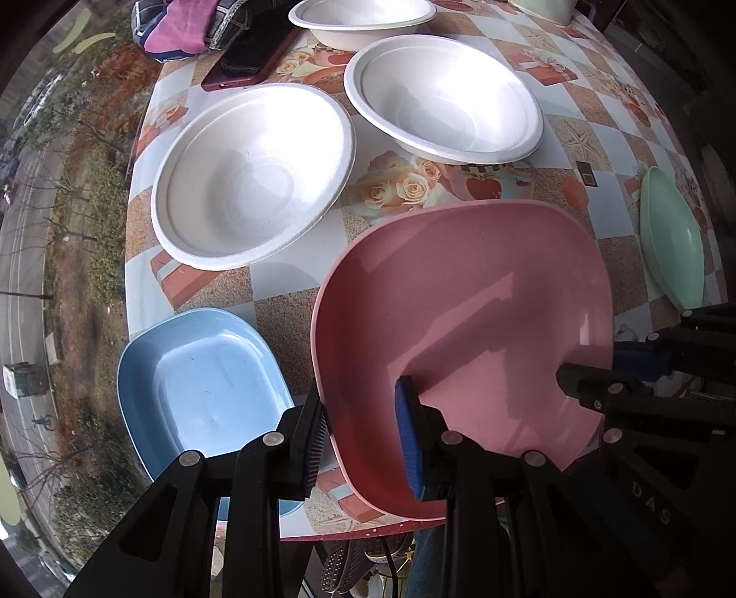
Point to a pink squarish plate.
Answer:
(459, 312)

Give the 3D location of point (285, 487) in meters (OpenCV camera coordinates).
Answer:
(-0.021, 0.048, 0.066)

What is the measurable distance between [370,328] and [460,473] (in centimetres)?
8.1

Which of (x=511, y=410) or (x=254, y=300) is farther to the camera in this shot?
(x=254, y=300)

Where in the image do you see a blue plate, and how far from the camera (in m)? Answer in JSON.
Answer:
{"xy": [207, 382], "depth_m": 0.193}

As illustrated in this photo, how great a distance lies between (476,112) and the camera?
187mm

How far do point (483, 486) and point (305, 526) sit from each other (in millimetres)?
201

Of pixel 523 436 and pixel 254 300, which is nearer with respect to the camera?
pixel 523 436

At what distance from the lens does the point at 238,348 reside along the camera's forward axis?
19.1 centimetres

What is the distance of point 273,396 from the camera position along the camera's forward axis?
0.616ft

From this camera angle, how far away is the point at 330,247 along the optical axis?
19.0 cm

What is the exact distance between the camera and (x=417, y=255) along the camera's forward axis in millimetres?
127

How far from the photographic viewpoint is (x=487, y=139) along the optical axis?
0.608 feet

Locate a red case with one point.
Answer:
[252, 55]

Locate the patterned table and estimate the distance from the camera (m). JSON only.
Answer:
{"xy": [295, 294], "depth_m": 0.192}

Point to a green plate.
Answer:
(671, 238)

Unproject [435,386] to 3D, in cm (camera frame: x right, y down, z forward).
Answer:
(3.9, 3.8, 14.2)

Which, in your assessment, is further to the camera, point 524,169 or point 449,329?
point 524,169

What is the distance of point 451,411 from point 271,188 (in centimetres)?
19.4

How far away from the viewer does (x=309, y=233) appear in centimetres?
19.2

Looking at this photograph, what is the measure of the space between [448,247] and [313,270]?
0.10m

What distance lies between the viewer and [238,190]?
0.19 metres
